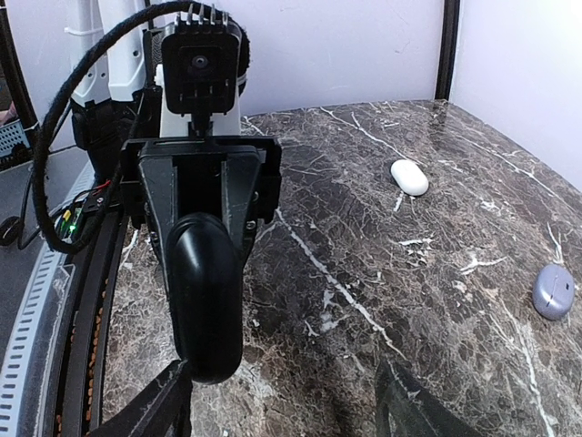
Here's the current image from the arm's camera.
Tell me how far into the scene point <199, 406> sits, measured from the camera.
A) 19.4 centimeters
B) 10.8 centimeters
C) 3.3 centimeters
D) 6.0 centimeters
A
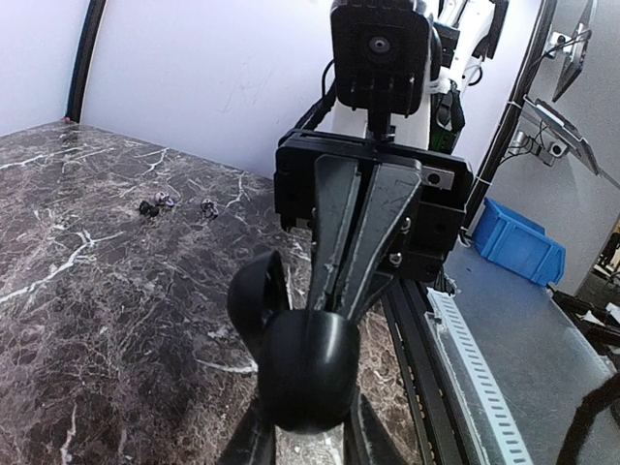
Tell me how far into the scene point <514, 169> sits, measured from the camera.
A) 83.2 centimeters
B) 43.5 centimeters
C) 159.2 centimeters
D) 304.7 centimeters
A
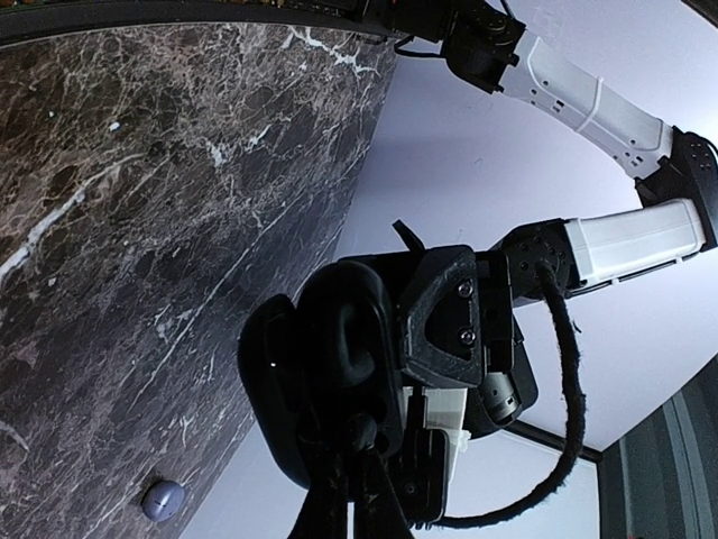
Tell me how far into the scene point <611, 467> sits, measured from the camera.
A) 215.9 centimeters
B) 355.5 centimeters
A
